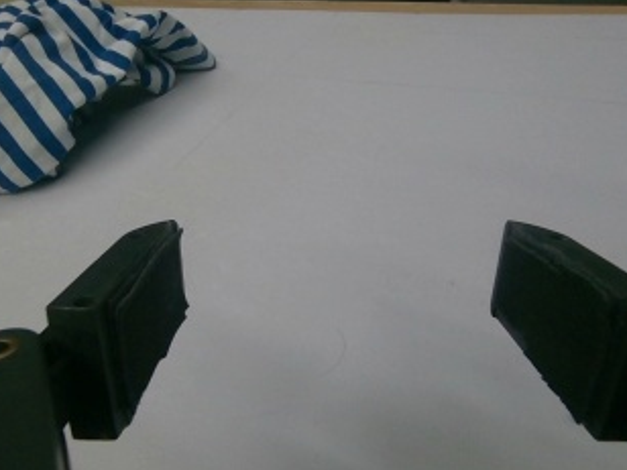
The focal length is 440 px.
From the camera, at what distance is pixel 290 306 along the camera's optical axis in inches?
7.15

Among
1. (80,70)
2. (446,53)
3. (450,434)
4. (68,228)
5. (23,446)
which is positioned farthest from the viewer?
(446,53)

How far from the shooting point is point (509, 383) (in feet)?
0.48

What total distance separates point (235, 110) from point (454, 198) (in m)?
0.17

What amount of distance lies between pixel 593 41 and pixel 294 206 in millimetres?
276

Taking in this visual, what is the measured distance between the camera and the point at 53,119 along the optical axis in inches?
9.90

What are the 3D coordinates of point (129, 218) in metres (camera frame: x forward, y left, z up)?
(0.235, 0.099, 0.009)

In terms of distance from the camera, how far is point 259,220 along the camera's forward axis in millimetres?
223

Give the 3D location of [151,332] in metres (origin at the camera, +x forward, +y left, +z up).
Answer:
(0.080, 0.030, -0.018)

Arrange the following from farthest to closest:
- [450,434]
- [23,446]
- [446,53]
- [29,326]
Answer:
[446,53]
[29,326]
[450,434]
[23,446]

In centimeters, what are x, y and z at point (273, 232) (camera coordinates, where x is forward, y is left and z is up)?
(21.5, 1.9, 0.1)

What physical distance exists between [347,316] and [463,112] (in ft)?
0.57

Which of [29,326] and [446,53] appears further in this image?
[446,53]

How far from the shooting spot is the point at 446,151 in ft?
0.82

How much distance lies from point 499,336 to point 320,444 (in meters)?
0.07

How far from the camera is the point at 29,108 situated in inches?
9.70

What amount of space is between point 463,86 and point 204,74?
0.678ft

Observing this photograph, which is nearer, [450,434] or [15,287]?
[450,434]

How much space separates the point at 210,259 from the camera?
0.677 feet

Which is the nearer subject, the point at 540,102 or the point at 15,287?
the point at 15,287

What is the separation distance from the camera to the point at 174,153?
11.00 inches

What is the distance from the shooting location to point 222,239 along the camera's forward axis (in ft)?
0.71

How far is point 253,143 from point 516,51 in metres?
0.21
